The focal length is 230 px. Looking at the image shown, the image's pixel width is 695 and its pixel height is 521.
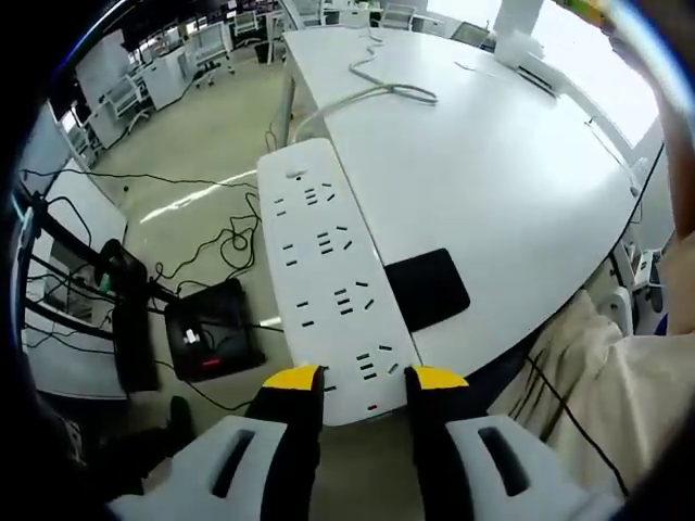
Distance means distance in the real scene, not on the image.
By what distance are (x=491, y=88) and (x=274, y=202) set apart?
59.7cm

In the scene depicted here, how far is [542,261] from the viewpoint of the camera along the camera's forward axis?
7.08 inches

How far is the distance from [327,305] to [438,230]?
10.8cm

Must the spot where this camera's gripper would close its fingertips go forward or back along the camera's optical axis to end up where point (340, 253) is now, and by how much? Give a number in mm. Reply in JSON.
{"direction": "forward", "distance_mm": 27}

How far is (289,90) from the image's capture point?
685 mm

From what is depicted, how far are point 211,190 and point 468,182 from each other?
136.2 centimetres

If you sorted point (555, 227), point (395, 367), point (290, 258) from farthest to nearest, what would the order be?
point (555, 227) > point (290, 258) > point (395, 367)

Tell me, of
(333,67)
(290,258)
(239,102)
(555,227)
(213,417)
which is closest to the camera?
(290,258)

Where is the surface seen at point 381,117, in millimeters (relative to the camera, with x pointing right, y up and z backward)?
(25, 178, -242)

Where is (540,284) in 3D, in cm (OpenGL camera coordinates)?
(17.2, -2.2, -16.9)

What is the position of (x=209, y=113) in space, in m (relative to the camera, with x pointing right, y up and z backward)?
(-1.462, 1.420, -1.466)

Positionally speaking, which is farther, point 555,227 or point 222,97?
point 222,97

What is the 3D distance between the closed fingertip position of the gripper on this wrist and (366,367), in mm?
13

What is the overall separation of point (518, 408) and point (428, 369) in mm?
269

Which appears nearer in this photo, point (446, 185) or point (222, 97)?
point (446, 185)

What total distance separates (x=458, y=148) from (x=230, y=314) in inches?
35.82

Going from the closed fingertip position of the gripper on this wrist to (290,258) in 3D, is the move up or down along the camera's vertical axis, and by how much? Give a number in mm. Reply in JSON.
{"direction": "up", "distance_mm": 52}

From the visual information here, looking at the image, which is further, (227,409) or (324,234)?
(227,409)

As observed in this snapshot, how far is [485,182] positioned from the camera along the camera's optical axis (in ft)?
0.695

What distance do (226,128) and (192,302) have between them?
1.403 metres

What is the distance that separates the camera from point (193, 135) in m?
1.320

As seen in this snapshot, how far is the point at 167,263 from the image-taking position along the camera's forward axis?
2.918 ft

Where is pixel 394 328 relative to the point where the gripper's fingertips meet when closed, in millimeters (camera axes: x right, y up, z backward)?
(23, 10, -9)

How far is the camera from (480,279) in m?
0.166

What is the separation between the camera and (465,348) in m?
0.145

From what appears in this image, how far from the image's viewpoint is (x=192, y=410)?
646 mm

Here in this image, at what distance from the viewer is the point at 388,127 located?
234 millimetres
